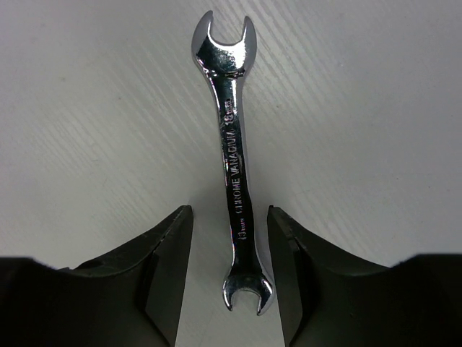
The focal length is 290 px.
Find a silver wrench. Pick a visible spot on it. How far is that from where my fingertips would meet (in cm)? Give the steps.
Where the fingertips would meet: at (228, 212), depth ≈ 14.9 cm
Silver wrench: at (225, 64), depth ≈ 13.5 cm
Ahead = object depth - fingertip depth = 13.5 - 14.9 = -1.4 cm
Right of the fingertips ≈ -0.1 cm
Down from the fingertips ≈ -7.2 cm
Straight-line distance = sqrt(ahead^2 + right^2 + down^2) = sqrt((-1.4)^2 + (-0.1)^2 + (-7.2)^2) = 7.3 cm
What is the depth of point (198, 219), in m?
0.150
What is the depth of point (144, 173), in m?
0.147
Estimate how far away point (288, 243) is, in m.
0.092
